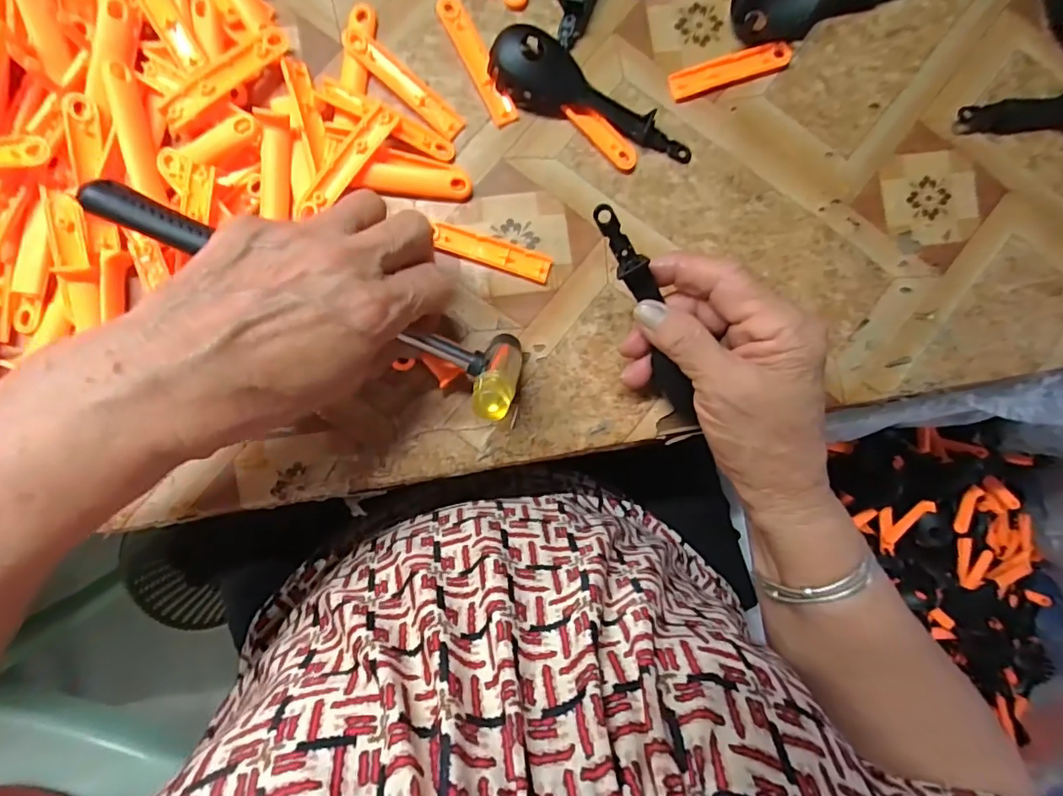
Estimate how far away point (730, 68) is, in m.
0.31
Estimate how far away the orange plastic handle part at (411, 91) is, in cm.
29.4
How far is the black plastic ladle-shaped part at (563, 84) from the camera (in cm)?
30.2
